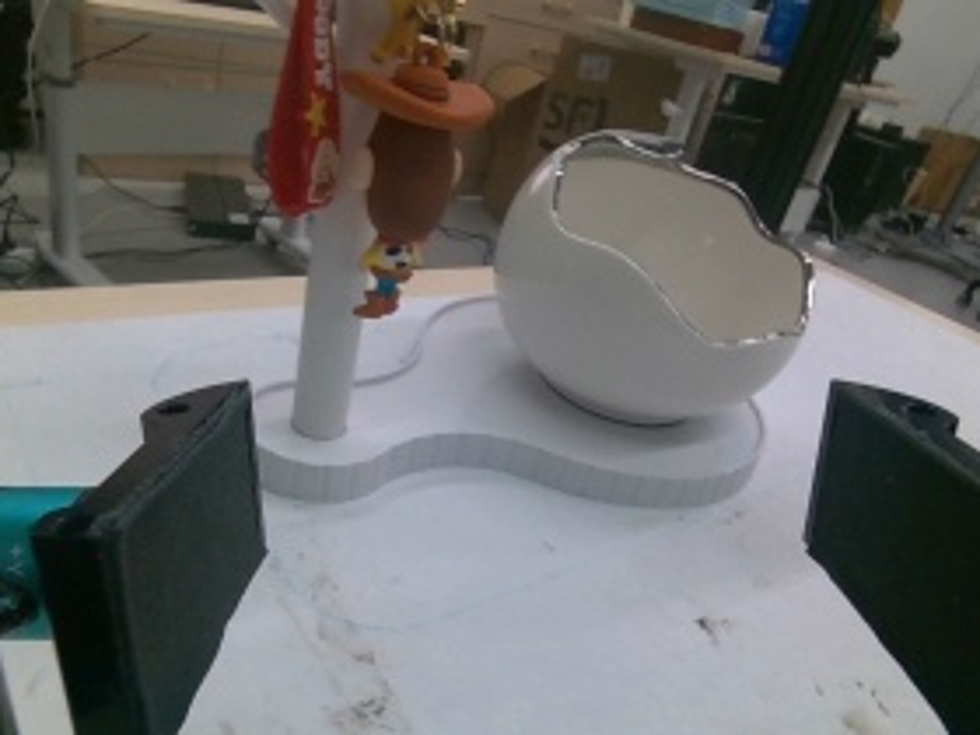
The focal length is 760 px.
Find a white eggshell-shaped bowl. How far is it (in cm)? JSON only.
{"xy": [656, 292], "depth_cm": 27.4}
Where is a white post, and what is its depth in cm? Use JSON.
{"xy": [323, 330], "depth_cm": 25.4}
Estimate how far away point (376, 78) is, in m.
0.195
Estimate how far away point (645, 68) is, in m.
2.358
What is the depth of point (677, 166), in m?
0.352
